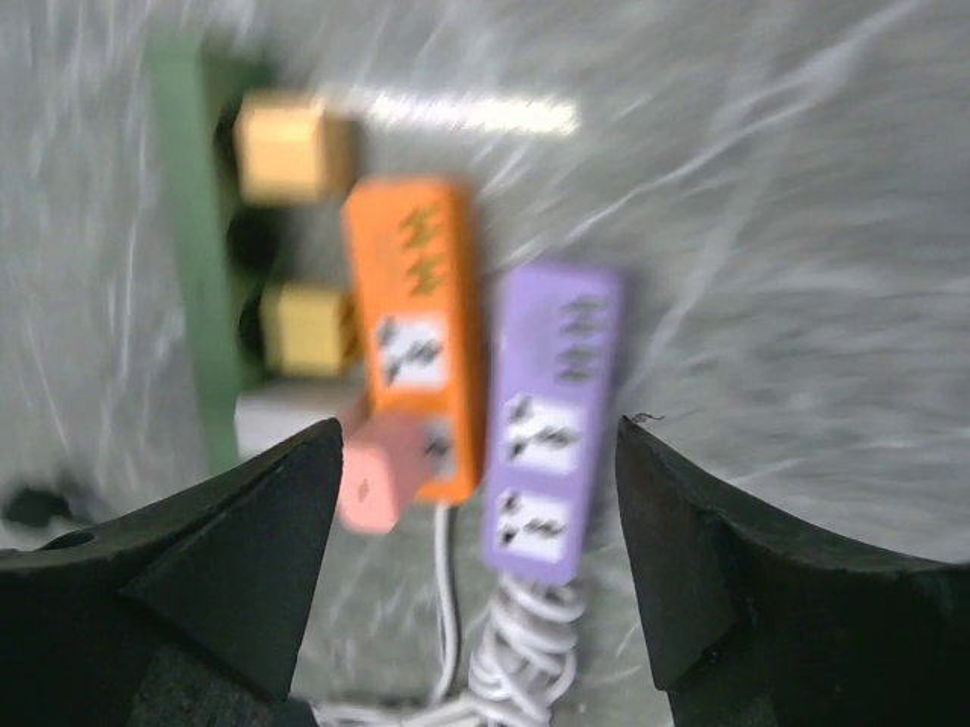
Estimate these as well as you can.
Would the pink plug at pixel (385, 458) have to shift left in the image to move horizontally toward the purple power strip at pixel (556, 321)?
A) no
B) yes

A

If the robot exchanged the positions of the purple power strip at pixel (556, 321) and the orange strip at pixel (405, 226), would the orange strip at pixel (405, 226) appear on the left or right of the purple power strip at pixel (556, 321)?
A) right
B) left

A

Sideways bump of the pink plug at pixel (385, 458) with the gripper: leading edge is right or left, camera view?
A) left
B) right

A

